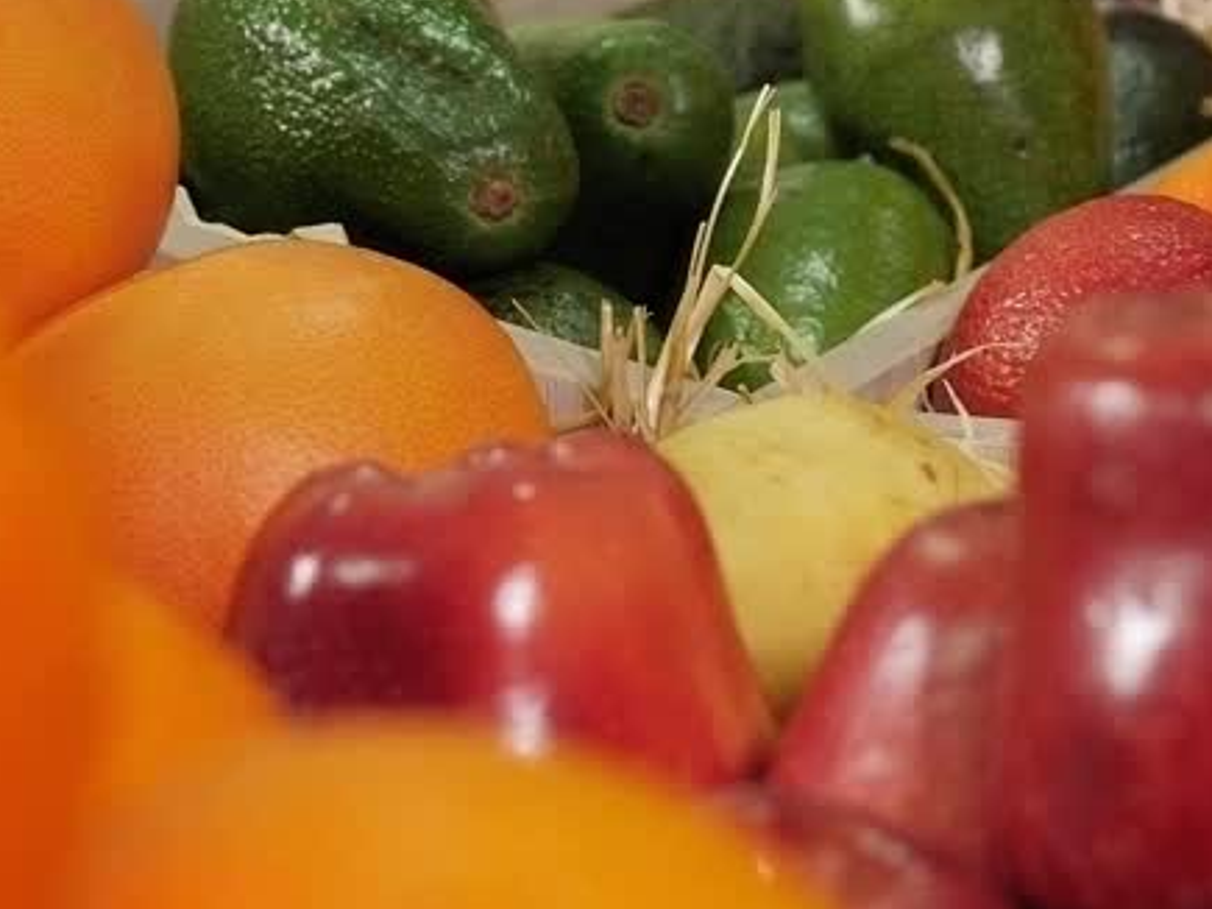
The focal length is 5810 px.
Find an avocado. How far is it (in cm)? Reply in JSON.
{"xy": [363, 104], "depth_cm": 109.4}
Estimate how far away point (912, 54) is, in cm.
121.8
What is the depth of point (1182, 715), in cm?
66.5
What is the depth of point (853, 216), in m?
1.167
